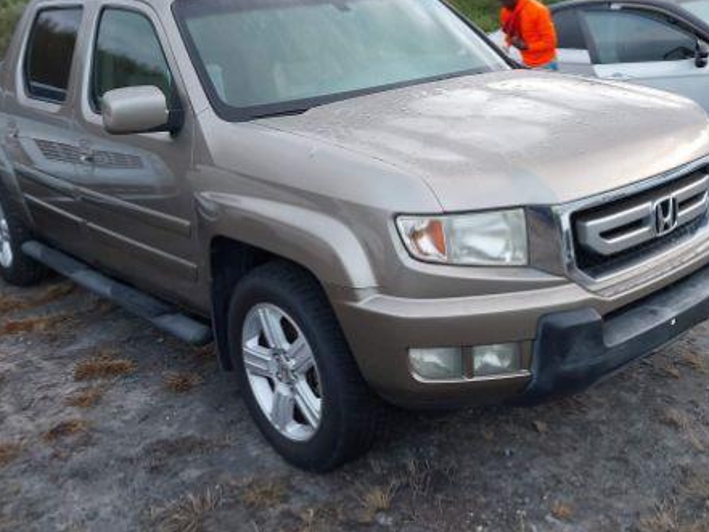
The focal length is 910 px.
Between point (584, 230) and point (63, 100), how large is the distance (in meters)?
2.89

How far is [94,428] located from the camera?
4.02 meters

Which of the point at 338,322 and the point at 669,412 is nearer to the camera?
the point at 338,322

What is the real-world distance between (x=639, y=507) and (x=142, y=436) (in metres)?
2.03

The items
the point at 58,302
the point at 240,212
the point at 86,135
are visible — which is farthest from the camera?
the point at 58,302

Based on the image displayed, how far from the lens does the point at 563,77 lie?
4.03 metres

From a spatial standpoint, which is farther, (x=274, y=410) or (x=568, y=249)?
(x=274, y=410)

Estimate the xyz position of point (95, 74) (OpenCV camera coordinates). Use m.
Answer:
(-1.24, -0.92, 4.41)

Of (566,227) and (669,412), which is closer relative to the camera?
(566,227)

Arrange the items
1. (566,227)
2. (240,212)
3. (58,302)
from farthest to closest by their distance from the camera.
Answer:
(58,302) > (240,212) > (566,227)

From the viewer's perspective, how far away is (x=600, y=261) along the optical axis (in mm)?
2977

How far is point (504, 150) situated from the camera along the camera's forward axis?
296 cm

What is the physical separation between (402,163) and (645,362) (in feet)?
5.89

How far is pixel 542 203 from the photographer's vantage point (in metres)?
2.79

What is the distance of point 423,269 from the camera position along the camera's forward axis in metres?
2.79

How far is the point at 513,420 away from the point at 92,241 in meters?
2.29

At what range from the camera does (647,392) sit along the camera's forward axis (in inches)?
149

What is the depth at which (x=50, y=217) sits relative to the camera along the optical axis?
5.04 m

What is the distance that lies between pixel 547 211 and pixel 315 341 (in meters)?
0.89

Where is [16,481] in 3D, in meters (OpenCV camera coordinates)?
(-1.31, 0.84, 3.67)

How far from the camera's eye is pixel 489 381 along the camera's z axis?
2.84 metres

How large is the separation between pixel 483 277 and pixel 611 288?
0.46 m

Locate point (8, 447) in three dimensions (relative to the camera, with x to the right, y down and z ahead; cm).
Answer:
(-143, 75, 391)
